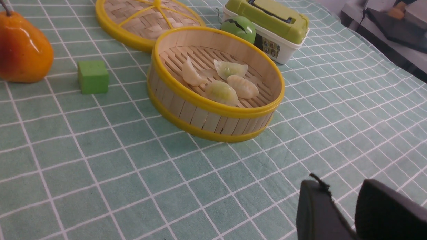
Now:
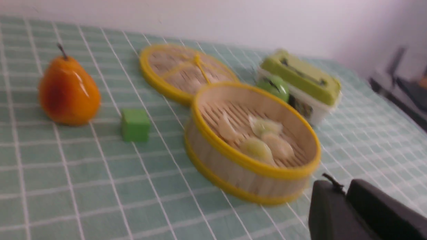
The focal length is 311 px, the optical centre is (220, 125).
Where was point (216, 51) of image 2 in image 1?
out of view
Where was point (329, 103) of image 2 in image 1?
[296, 40]
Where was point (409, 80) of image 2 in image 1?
[379, 11]
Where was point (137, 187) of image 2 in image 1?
[101, 137]
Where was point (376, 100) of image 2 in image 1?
[344, 34]
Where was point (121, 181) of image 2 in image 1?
[82, 133]
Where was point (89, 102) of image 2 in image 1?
[39, 56]
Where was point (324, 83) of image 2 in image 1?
[291, 21]
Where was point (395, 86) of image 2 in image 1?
[365, 17]
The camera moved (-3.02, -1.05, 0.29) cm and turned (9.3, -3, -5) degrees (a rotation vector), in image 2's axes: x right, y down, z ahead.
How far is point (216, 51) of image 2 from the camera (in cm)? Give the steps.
Same point in image 1: out of view, so can't triangulate
Depth by eye ≈ 85.3 cm
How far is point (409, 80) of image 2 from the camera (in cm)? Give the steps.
Same point in image 1: (379, 11)
Lens distortion: small
Corrected for the turn = (379, 11) rotated by (-9.3, 3, 5) degrees = (400, 78)
Shift in x = 400 - 409 = -9 px, too small to triangulate
Depth by eye ≈ 116.6 cm
